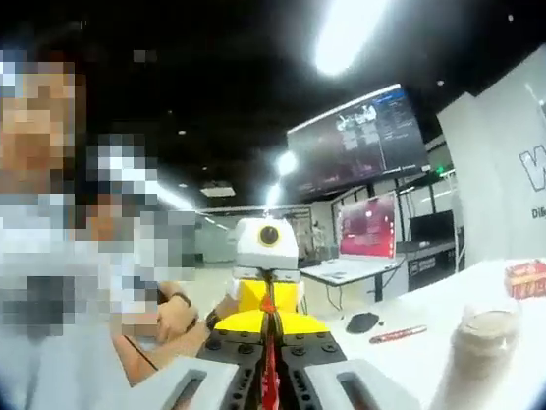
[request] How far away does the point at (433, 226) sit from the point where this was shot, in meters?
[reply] Approx. 2.612 m.
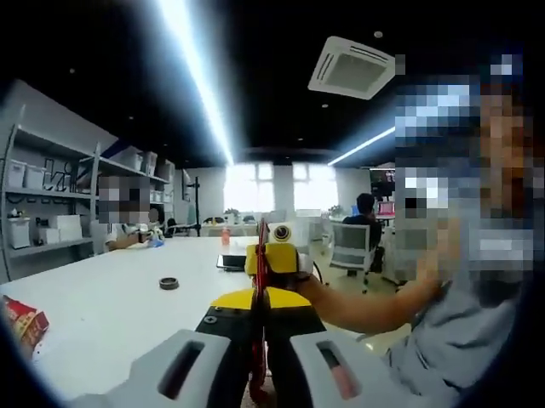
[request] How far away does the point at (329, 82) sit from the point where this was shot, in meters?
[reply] Approx. 1.668 m.
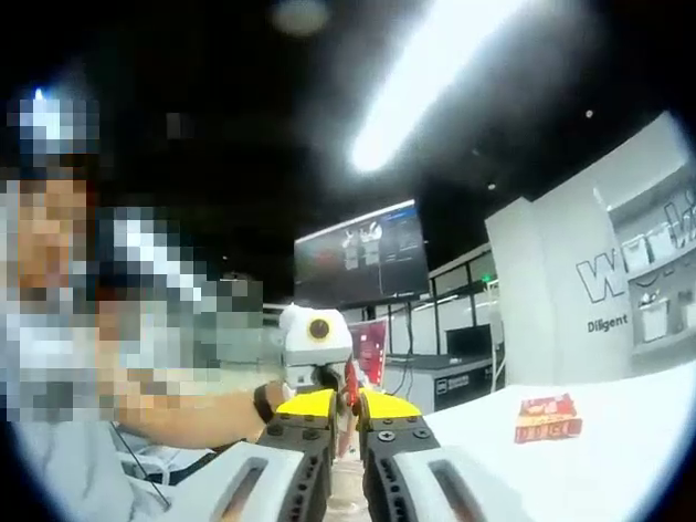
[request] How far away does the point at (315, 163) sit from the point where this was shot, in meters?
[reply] Approx. 2.215 m.
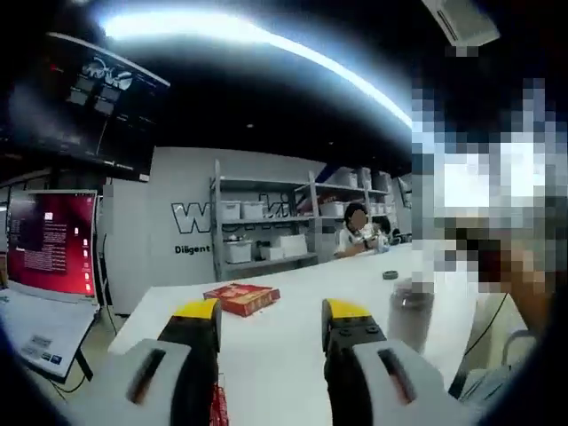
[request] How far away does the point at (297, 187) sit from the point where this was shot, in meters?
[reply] Approx. 3.182 m.
